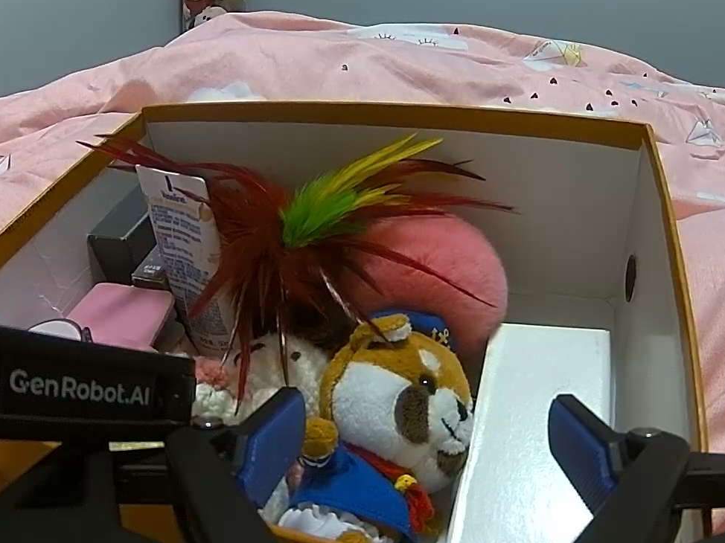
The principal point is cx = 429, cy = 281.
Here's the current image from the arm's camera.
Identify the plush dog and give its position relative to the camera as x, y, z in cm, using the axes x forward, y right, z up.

19.5, -0.7, -4.9

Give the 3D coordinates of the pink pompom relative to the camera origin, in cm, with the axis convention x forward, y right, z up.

25.0, 0.7, 0.4

